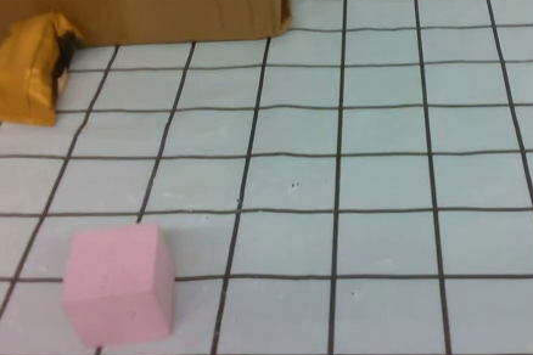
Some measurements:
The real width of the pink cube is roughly 5.2 cm.
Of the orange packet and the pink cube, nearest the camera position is the pink cube.
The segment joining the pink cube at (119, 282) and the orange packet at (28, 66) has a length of 16.9 cm.
